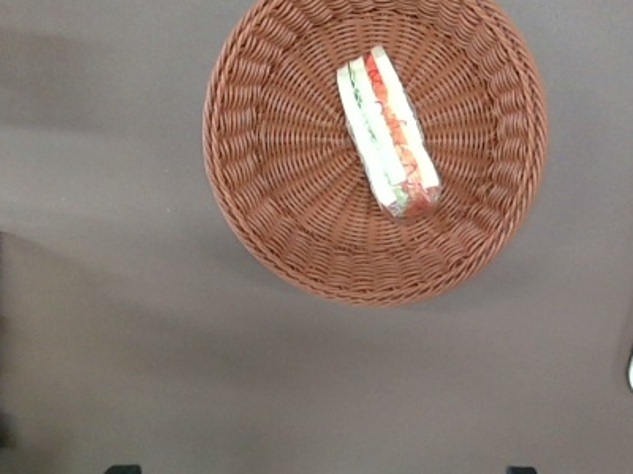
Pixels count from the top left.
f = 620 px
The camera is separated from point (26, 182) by 63 centimetres.
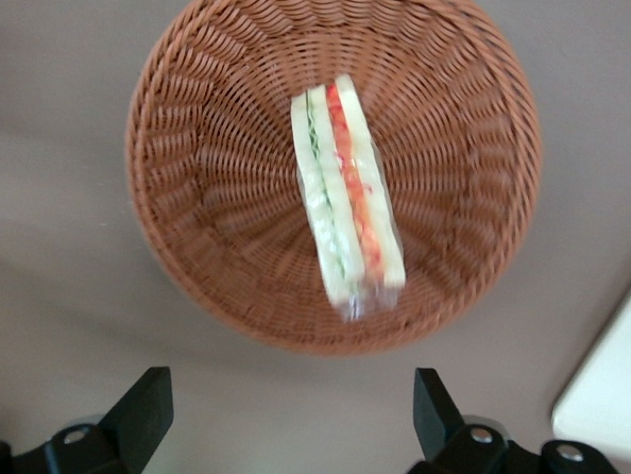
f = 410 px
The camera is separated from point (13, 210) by 38 centimetres.
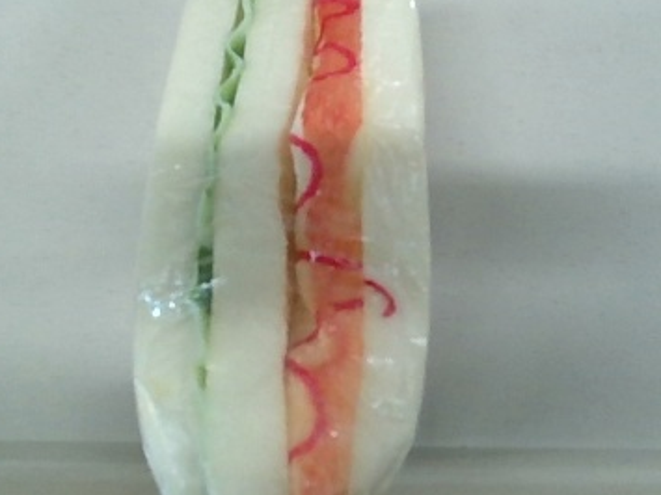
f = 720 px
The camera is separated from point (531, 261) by 24 centimetres.
